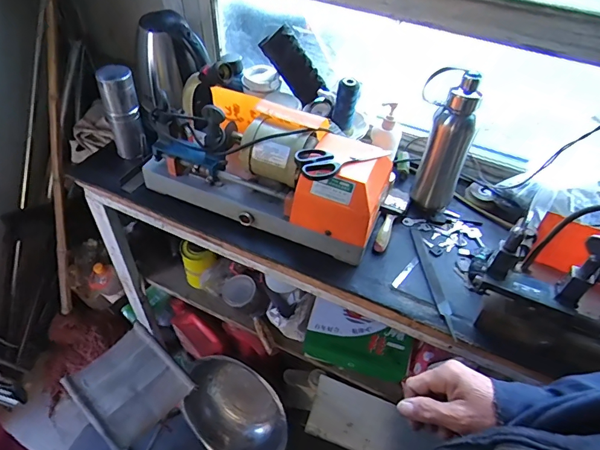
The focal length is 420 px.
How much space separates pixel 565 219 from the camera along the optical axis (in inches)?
22.57

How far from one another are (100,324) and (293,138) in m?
1.01

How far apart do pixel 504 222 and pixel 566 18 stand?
356 millimetres

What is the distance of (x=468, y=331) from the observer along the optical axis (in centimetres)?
63.5

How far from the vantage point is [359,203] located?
25.41 inches

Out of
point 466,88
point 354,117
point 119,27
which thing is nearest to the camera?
point 466,88

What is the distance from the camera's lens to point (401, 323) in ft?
2.24

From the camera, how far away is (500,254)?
1.898 ft

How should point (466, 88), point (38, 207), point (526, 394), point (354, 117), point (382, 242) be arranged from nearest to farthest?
point (526, 394) → point (466, 88) → point (382, 242) → point (354, 117) → point (38, 207)

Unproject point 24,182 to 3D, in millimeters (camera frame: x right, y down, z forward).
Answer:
(-731, -113, 1109)

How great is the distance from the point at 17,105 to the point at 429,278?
41.59 inches

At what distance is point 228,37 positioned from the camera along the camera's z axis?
0.88 metres

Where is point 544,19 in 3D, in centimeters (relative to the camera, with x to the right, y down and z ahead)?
(31.2, -26.3, 53.4)

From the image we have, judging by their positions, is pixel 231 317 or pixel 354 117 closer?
pixel 354 117

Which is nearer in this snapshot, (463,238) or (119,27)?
(463,238)

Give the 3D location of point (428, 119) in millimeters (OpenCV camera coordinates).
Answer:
(272, -225, 888)

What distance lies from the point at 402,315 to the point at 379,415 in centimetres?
49.4

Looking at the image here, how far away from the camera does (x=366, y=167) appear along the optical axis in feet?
2.16

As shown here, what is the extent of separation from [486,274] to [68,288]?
3.845ft

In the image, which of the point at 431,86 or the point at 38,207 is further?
the point at 38,207

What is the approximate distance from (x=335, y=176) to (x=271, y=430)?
2.738ft

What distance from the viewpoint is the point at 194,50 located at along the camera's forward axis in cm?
78.3

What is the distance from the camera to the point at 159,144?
2.442 feet
